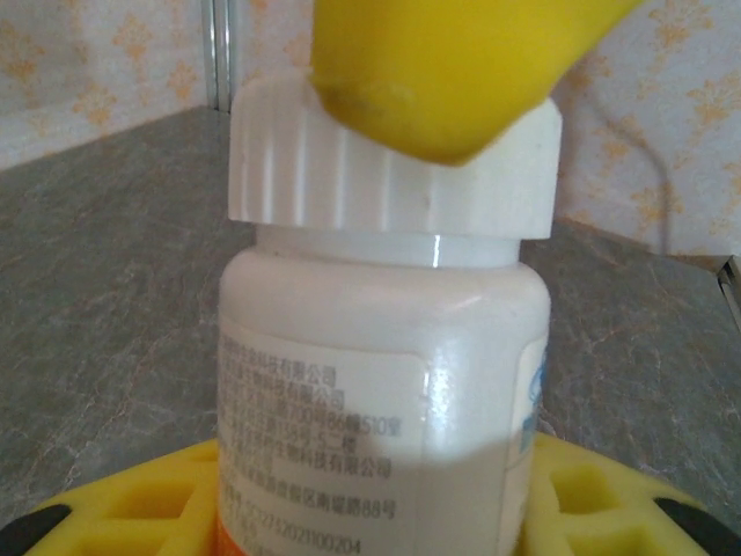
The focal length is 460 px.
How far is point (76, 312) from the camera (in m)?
0.32
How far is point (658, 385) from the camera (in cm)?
34.9
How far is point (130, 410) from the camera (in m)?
0.27
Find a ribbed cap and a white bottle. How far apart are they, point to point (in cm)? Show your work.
Ribbed cap: at (395, 162), depth ≈ 5.0 cm
White bottle: at (381, 371), depth ≈ 5.0 cm
Gap in the image plane ≈ 2.3 cm
Depth gap = 5.0 - 5.0 = 0.0 cm
Straight-line distance = √(gap in the image plane² + depth gap²) = √(2.3² + 0.0²) = 2.3 cm
